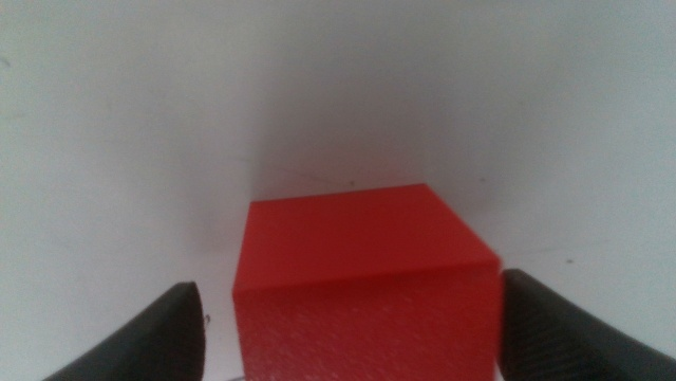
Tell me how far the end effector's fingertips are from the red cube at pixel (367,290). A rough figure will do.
Approximately 0.03 meters.
